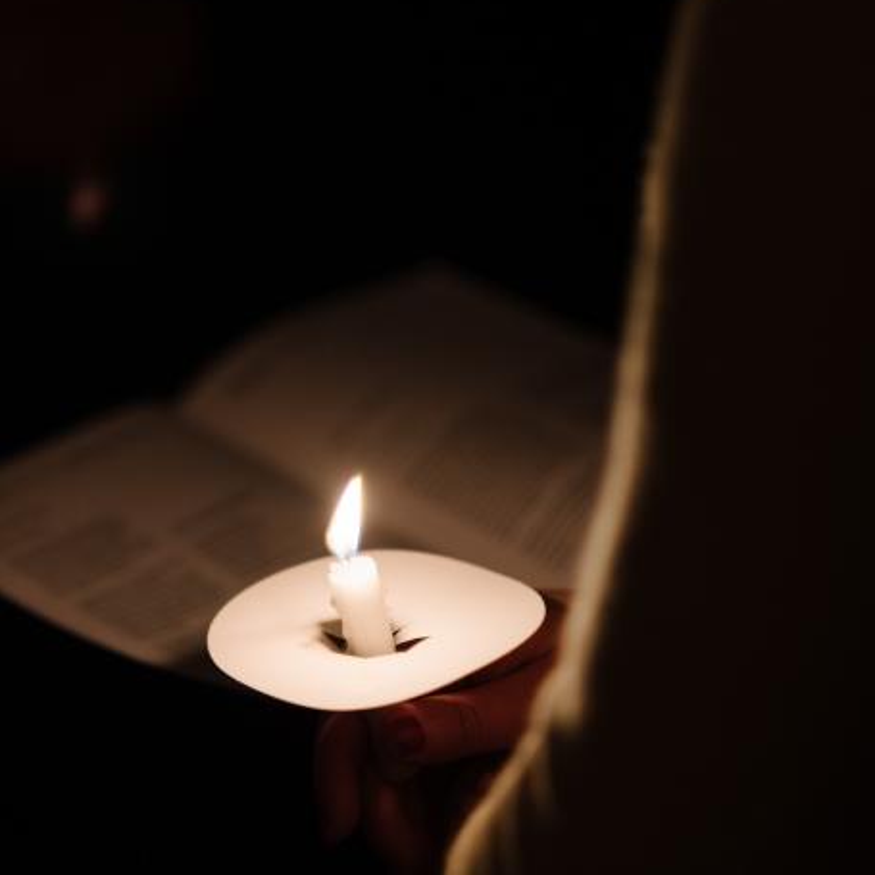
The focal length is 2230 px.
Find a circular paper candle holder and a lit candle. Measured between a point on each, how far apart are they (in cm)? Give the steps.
Circular paper candle holder: at (420, 616), depth ≈ 60.5 cm
Lit candle: at (356, 579), depth ≈ 58.3 cm
Gap in the image plane ≈ 2.2 cm
Depth gap = 60.5 - 58.3 = 2.2 cm
Distance = sqrt(gap in the image plane^2 + depth gap^2) = sqrt(2.2^2 + 2.2^2) = 3.1 cm
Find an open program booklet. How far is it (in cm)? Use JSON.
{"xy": [281, 464], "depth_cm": 85.8}
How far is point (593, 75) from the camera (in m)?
1.126
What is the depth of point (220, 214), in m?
1.079
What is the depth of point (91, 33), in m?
1.134
